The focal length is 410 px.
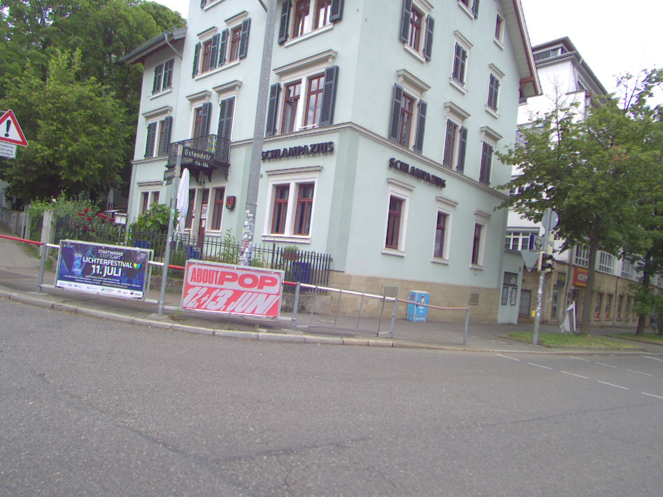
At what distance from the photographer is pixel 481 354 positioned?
10058mm

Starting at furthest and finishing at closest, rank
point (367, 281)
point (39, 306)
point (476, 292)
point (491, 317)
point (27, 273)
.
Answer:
point (491, 317) > point (476, 292) > point (367, 281) > point (27, 273) > point (39, 306)

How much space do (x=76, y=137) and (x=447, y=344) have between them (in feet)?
74.3

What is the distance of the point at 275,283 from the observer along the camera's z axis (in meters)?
8.12

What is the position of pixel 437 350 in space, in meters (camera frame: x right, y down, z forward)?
(2.45, 2.26, 9.47)

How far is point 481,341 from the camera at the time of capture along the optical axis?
12.4 meters

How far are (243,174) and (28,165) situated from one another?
48.2 ft

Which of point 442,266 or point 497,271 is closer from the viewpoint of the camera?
point 442,266

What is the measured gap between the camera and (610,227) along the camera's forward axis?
16.3 m

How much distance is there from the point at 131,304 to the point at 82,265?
1.18 metres

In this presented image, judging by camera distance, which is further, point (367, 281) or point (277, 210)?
point (277, 210)

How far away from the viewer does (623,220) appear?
1685cm

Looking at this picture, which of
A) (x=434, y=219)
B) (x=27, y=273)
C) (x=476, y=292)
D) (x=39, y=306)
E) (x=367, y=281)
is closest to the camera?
(x=39, y=306)

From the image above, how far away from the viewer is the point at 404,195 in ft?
48.1

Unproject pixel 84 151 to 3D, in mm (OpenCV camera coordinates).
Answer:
(-13919, -5255, 22680)

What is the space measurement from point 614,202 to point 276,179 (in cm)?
1320

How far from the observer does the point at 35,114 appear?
2284cm

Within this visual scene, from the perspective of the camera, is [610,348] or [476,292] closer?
[610,348]

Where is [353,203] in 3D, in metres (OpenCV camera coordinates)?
(0.69, -1.33, 12.87)

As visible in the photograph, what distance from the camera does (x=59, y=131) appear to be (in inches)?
887

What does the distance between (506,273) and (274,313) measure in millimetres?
16265

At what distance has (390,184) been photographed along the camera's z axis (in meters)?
14.0

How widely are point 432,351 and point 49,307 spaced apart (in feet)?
25.3
